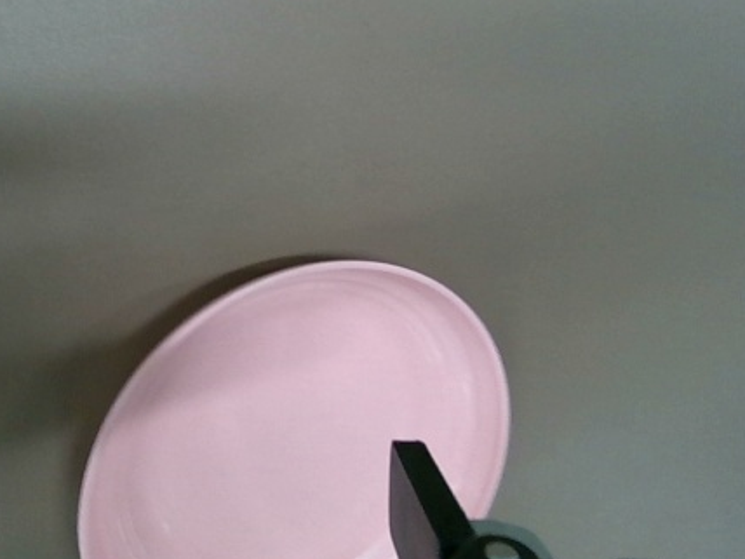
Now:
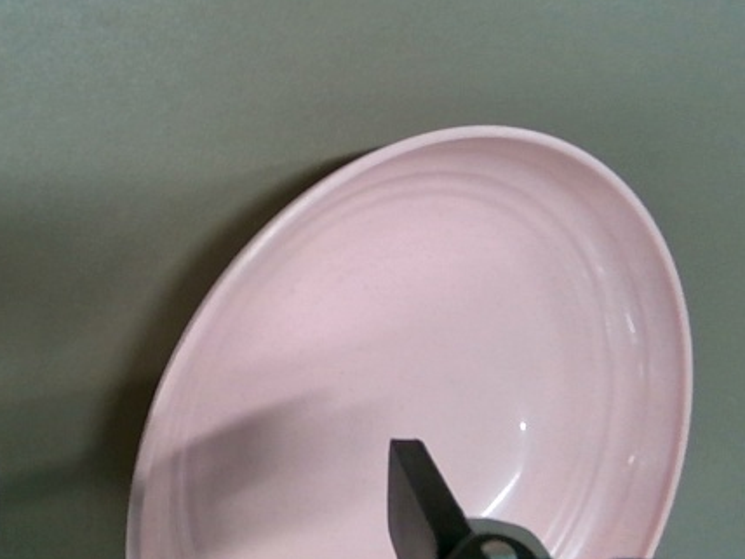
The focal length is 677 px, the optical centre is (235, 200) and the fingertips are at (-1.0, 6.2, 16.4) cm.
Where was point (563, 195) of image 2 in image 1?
[433, 309]
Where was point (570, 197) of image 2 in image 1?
[437, 311]
